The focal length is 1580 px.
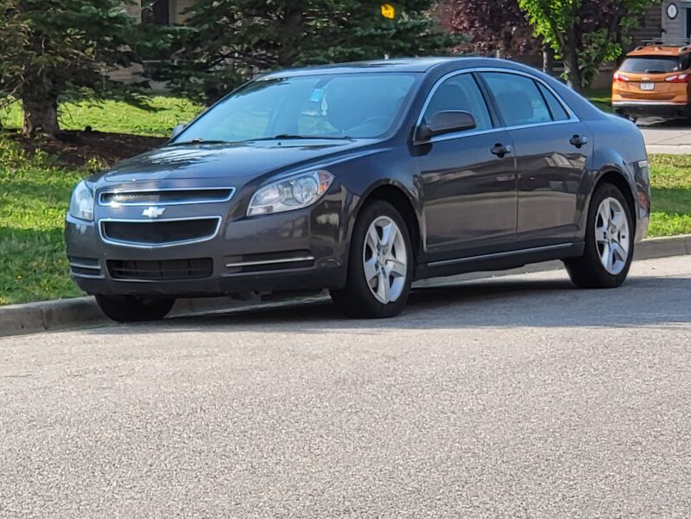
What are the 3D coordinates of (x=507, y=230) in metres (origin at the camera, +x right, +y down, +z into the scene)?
(1.08, -0.19, 10.56)

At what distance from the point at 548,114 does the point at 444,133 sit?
1.46 meters

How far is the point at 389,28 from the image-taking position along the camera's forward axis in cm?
1853

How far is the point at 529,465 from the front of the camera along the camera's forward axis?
18.6ft

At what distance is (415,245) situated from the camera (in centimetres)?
982

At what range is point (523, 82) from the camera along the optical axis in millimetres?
11328

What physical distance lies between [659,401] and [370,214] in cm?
296

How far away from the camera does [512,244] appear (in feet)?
34.9

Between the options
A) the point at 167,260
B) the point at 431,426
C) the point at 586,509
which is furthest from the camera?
the point at 167,260

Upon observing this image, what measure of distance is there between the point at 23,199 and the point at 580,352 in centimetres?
787

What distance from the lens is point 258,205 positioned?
29.6 feet

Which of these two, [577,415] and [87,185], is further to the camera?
[87,185]

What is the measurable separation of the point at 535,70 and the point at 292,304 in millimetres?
2516

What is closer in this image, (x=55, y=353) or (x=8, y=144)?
(x=55, y=353)

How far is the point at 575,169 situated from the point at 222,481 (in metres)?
6.23

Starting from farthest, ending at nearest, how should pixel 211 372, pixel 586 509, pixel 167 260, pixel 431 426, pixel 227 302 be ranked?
1. pixel 227 302
2. pixel 167 260
3. pixel 211 372
4. pixel 431 426
5. pixel 586 509

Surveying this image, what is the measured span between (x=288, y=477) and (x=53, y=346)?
345 centimetres

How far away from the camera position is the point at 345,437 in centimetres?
611

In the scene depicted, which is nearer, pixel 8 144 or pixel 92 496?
pixel 92 496

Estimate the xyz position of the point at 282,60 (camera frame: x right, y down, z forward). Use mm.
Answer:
(-771, -2408, 19203)

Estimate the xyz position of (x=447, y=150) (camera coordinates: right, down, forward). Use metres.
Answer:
(0.65, -0.69, 10.09)

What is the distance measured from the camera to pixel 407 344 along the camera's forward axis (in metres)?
8.32

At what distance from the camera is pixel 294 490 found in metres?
5.32
